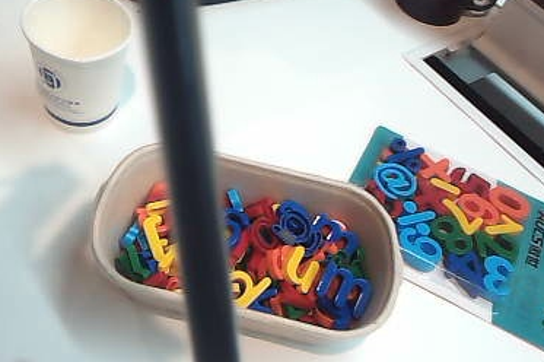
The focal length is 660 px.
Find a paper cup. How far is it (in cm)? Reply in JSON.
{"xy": [78, 29], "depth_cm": 48.6}
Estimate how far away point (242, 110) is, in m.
0.543
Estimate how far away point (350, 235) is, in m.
0.442
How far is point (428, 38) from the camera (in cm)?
64.8
